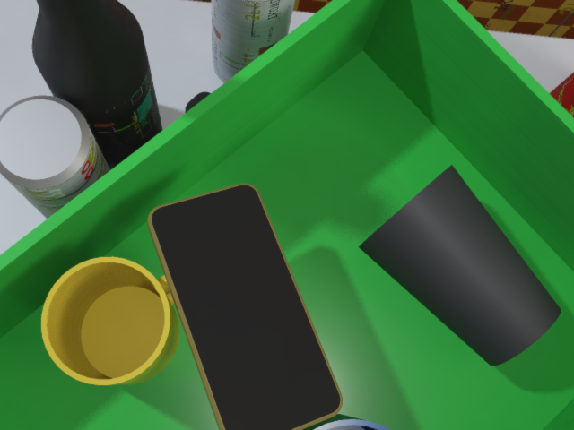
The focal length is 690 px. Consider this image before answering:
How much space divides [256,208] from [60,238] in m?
0.114

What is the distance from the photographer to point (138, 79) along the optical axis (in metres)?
0.381

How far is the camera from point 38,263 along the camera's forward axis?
38.9 centimetres

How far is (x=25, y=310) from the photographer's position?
17.59 inches

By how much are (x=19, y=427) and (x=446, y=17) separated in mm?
378

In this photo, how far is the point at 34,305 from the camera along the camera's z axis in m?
0.452

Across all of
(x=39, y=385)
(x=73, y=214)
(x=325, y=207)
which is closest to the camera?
(x=73, y=214)

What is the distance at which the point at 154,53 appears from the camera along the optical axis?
1.708 feet

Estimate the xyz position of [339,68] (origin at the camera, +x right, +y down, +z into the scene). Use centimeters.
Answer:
(4.0, -11.2, 52.8)

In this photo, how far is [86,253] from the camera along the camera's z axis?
0.443 meters

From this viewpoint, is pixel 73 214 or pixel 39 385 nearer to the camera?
pixel 73 214

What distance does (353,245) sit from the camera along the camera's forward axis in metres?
0.497

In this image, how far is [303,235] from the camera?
19.50 inches

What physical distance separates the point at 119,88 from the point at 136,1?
19.0cm

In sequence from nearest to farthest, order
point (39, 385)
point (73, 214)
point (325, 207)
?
point (73, 214), point (39, 385), point (325, 207)

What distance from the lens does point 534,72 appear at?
0.548m

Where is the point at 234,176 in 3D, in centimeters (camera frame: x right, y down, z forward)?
(-3.8, -2.8, 50.1)

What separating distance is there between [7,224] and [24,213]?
0.014 metres

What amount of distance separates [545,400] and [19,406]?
357 mm

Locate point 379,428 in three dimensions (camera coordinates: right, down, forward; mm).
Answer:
(51, 119, 386)

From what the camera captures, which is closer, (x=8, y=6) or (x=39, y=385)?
(x=39, y=385)

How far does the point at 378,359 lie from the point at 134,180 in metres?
0.211
